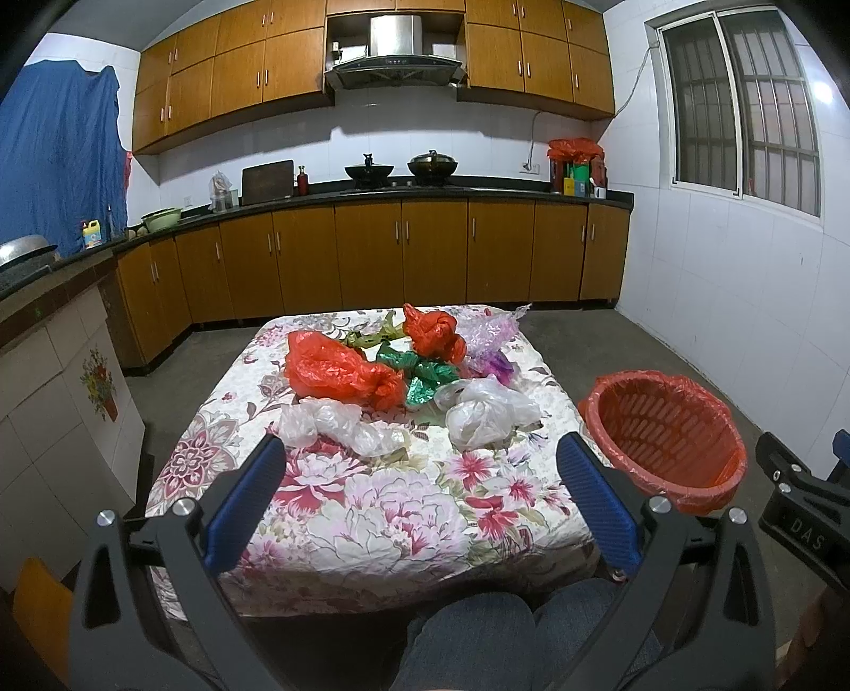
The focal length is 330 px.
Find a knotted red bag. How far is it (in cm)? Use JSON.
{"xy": [430, 331], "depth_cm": 39.4}
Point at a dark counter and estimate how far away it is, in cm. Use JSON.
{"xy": [404, 191], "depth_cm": 164.6}
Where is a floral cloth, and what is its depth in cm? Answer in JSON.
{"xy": [371, 511], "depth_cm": 28.2}
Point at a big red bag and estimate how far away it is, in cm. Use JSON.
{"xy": [339, 372], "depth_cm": 41.5}
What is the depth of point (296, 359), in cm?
41.2
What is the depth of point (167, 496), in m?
0.260
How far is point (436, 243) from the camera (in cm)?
180.6
